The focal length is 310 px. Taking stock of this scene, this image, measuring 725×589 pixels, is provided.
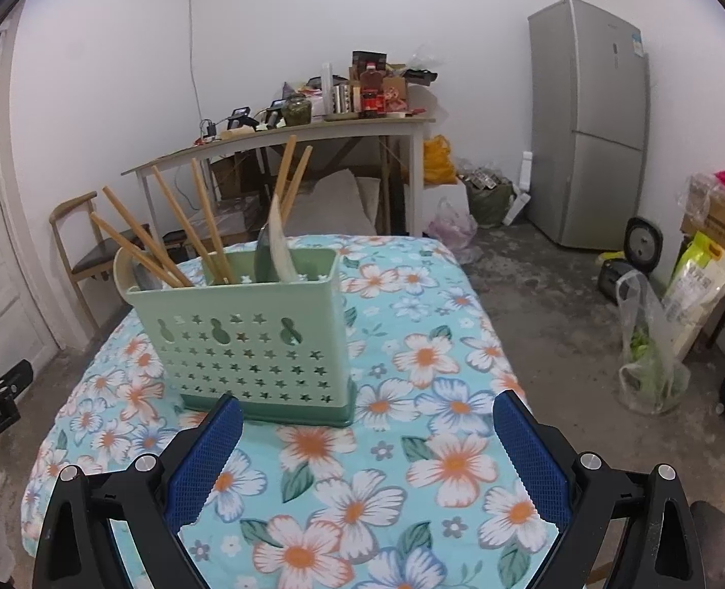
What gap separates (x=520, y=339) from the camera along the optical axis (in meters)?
1.03

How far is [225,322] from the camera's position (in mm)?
208

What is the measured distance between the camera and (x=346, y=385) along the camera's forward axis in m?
0.24

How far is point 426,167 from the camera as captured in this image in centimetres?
166.2

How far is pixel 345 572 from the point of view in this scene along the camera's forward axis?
14.1 centimetres

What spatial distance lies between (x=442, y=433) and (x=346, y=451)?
8.0cm

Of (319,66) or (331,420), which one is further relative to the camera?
(319,66)

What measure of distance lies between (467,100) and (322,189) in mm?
1240

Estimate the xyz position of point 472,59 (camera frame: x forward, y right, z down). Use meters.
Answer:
(1.559, 0.724, -1.599)

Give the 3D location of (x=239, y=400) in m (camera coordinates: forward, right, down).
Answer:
(0.254, -0.111, 0.094)

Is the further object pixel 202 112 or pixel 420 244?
pixel 202 112

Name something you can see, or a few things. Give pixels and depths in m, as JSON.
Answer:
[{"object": "floral tablecloth", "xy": [411, 434], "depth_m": 0.234}, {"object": "pale green utensil holder", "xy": [245, 348], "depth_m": 0.220}, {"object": "grey fridge", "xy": [589, 125], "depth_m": 1.172}]

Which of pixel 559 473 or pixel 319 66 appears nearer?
pixel 559 473

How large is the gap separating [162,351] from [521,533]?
32.4 centimetres

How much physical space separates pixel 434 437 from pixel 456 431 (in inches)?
0.80

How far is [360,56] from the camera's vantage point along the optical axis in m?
1.37

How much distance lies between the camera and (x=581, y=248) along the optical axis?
63.86 inches

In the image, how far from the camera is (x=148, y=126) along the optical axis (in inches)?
57.35
